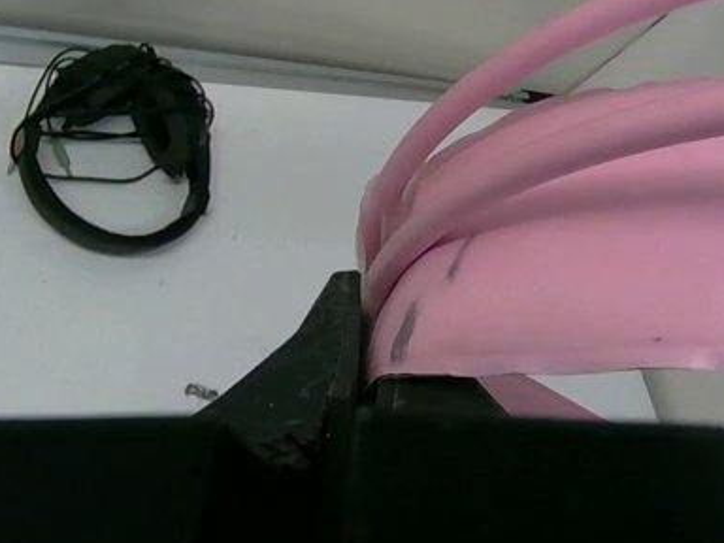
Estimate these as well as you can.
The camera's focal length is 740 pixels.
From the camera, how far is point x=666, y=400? Around 35.5 in.
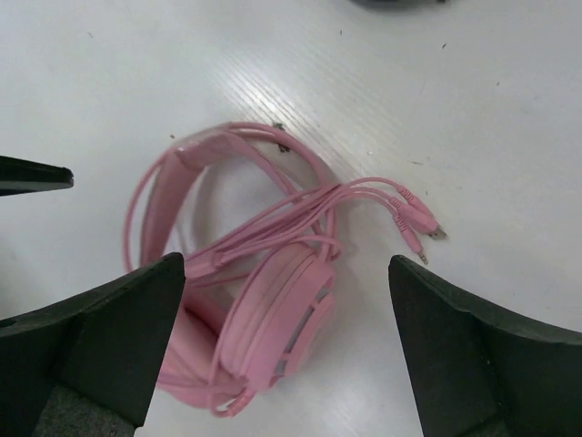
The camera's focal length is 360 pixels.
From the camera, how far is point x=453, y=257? Around 10.9 in.
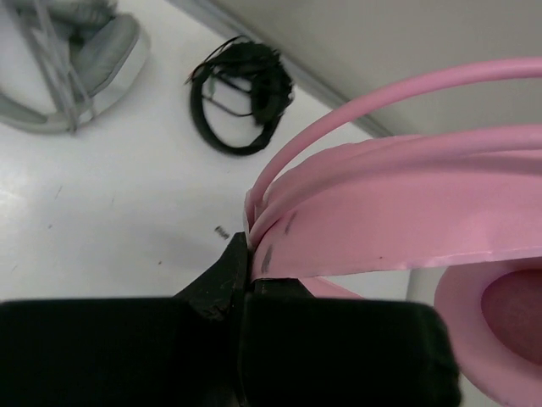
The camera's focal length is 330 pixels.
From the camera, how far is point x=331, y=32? Around 21.6 in.
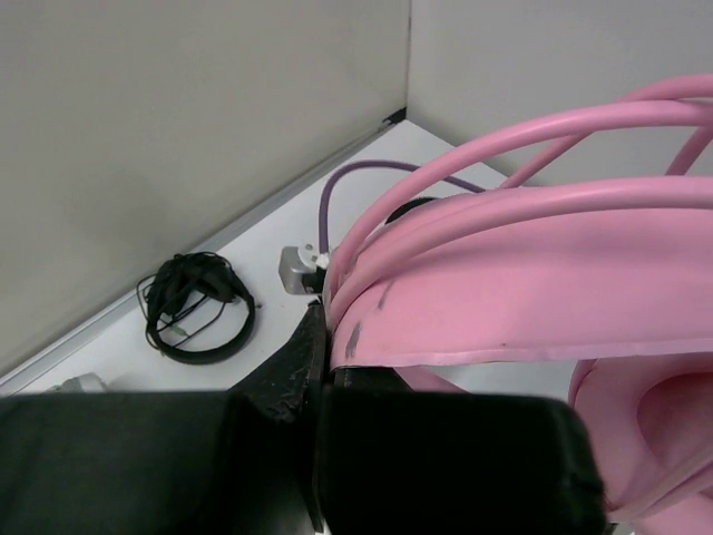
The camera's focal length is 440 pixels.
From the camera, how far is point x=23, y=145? Around 20.0 in.
